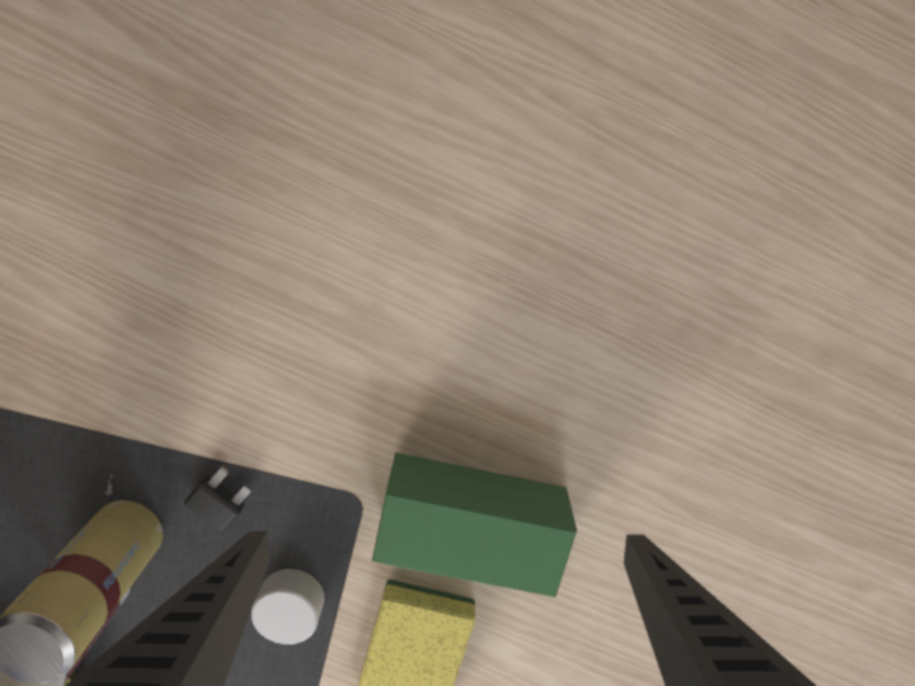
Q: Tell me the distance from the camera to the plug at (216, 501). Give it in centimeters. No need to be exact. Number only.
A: 51
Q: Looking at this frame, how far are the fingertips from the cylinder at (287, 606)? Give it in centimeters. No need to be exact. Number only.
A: 42
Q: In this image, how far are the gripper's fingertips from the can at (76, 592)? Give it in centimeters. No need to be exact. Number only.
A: 38
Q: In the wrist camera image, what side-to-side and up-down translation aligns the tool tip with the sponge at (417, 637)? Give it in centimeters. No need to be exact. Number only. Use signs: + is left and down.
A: [3, 28]
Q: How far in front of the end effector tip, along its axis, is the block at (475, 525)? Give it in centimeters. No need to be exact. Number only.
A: 27
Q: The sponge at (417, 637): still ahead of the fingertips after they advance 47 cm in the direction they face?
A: no
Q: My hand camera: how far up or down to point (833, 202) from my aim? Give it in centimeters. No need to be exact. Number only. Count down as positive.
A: -5
